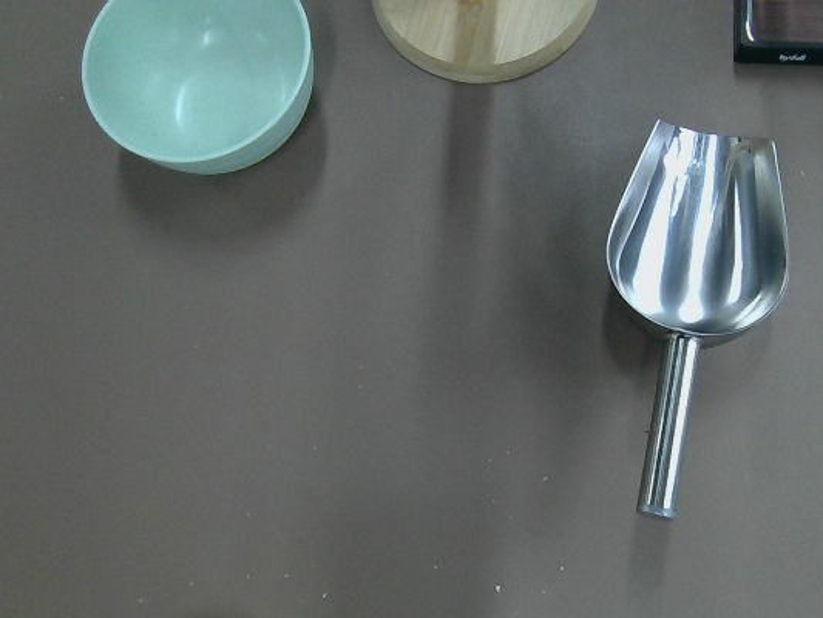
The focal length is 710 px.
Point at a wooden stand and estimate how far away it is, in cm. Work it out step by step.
Position in the image: (460, 39)
Opposite edges: (391, 41), (575, 41)
Span in the image = 575 - 391 = 184 px
Real span ≈ 11.7 cm
Distance = focal length * real span / span in the image = 710 * 11.7 / 184 = 45.1 cm
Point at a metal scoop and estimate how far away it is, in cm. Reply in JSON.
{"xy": [698, 240], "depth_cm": 40.4}
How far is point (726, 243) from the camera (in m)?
0.400
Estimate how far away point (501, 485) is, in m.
0.404
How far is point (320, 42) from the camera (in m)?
0.468
